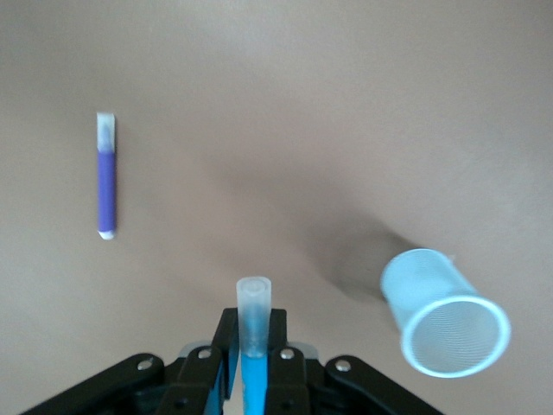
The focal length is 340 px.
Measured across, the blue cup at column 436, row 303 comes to 8.9 centimetres.
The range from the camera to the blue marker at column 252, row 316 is 14.4 centimetres.
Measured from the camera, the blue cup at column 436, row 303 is 28.5 centimetres away.
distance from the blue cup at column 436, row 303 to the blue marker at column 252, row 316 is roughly 20.6 centimetres
